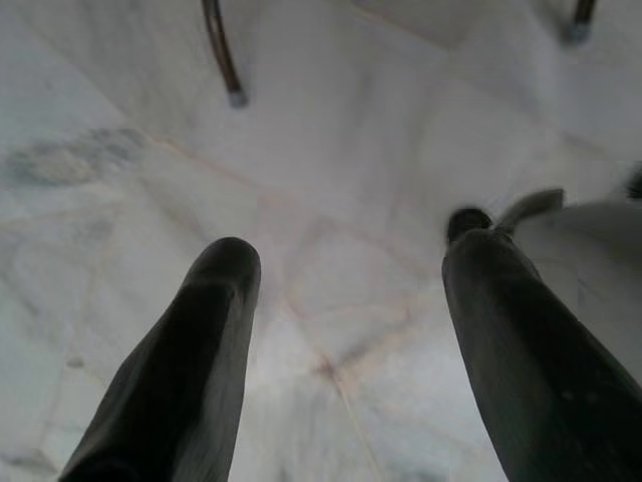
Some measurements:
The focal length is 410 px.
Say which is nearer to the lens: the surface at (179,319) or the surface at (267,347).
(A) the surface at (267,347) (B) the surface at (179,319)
(B)

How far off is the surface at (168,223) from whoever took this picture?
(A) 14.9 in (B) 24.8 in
(B)

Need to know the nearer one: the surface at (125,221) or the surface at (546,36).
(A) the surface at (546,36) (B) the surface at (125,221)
(A)

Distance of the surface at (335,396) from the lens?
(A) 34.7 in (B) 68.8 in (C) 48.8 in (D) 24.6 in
(D)

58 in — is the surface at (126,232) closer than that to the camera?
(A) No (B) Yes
(B)

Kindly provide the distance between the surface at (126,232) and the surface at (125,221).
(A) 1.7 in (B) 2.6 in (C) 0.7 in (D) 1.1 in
(C)

